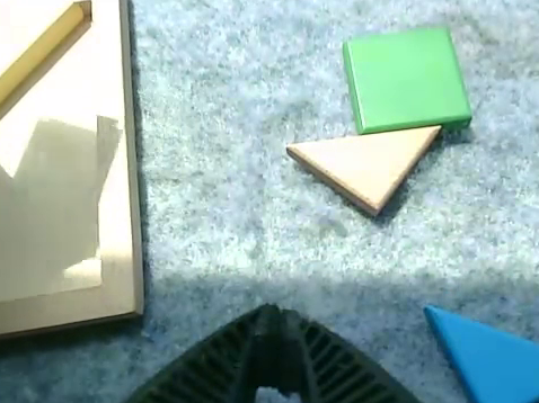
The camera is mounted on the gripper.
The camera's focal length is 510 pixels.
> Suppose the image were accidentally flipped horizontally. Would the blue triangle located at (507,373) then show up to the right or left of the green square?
left
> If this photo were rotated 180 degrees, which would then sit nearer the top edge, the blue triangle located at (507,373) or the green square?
the blue triangle
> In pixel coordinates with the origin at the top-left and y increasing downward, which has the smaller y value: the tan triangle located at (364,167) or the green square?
the green square
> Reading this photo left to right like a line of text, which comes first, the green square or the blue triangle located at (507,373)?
the green square
